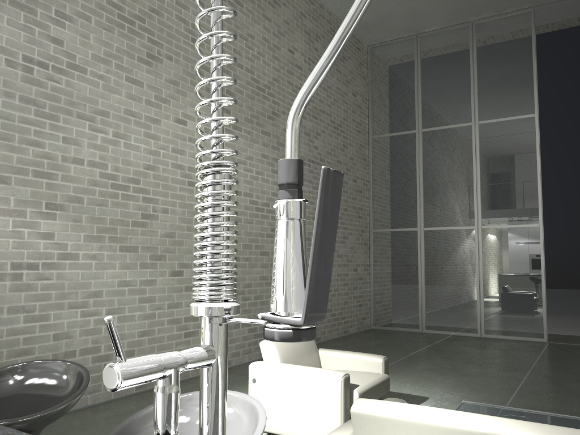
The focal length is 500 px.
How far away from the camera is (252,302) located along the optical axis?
22.5 feet

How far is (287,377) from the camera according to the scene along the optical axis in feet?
12.4

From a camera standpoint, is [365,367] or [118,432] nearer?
[118,432]

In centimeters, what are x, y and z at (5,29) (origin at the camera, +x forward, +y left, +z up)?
(412, 233, 155)

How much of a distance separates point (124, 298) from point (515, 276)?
22.6 ft

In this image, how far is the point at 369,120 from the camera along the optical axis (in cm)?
1065

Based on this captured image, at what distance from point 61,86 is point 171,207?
5.58 feet

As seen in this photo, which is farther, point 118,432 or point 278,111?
point 278,111

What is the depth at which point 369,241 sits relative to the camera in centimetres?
1042

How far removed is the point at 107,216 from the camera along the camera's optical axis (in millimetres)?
4893

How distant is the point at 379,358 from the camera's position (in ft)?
14.0

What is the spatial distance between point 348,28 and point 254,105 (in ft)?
22.8

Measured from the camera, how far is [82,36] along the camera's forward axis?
4.74 m

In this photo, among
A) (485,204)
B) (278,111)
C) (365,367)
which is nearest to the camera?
(365,367)

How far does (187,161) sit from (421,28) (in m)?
6.43

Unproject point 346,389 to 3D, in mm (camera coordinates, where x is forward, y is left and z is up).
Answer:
(3603, -404, -1233)

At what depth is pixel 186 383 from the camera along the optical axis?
18.2ft

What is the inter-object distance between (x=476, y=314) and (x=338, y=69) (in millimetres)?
5222

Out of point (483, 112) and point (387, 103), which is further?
point (387, 103)

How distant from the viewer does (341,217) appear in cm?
936

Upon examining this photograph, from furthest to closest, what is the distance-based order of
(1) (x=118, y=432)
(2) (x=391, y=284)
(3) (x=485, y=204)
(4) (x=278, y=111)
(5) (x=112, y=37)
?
1. (2) (x=391, y=284)
2. (3) (x=485, y=204)
3. (4) (x=278, y=111)
4. (5) (x=112, y=37)
5. (1) (x=118, y=432)

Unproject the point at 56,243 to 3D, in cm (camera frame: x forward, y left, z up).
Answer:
(442, 206, -23)

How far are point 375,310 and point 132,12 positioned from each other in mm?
7256
